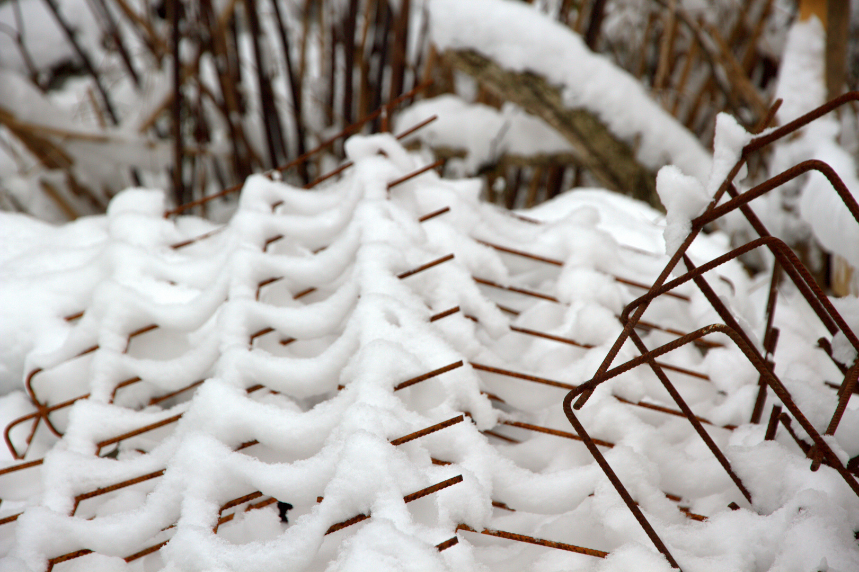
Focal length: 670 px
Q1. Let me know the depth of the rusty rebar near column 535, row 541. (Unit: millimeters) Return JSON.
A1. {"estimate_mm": 778}

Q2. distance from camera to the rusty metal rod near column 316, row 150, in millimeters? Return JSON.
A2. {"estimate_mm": 1220}

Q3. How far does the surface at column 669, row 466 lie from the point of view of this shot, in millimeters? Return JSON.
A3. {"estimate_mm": 930}

